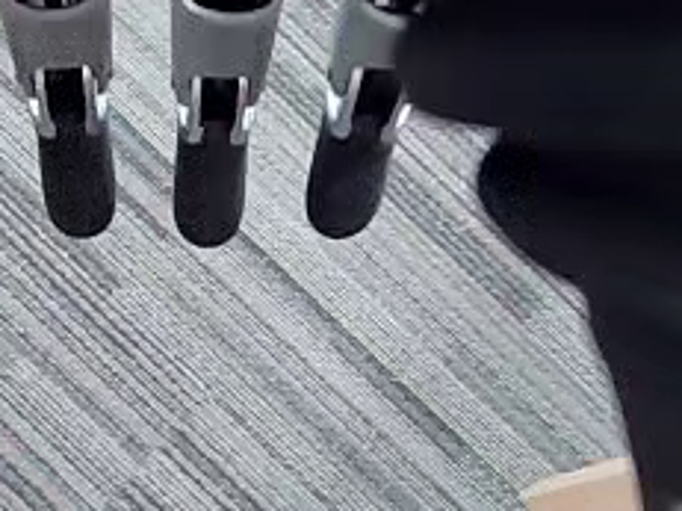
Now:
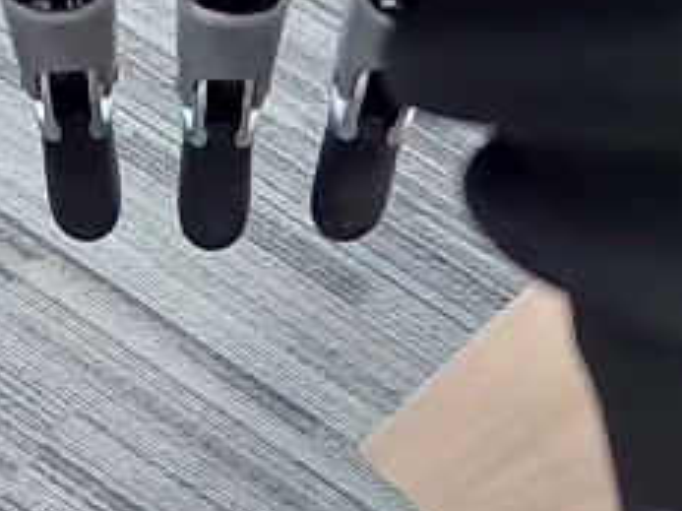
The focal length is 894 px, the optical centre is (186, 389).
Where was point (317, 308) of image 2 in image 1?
[483, 319]
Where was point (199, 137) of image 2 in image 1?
on the gripper
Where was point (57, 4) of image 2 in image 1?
on the gripper
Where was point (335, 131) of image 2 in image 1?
on the gripper
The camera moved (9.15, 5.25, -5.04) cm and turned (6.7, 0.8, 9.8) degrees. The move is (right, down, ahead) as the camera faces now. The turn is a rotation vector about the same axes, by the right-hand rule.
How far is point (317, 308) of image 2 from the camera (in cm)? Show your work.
In image 1: (483, 319)
Lens distortion: small
Without the rotation = (483, 319) rotated by (-6.7, -0.8, -9.8) degrees = (460, 375)
Parallax in x = 460 - 317 = 143 px
Pixels from centre = 460 - 186 = 274 px
Depth = (focal length * move right - pixels from centre * move ahead) / parallax = (894 * 9.15 - 274 * (-5.04)) / 143 = (8180.1 - (-1380.96)) / 143 = 9561.06 / 143 = 66.9 cm
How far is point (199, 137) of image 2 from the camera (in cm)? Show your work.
In image 1: it moves with the camera, so can't triangulate
Depth by eye: about 17.1 cm
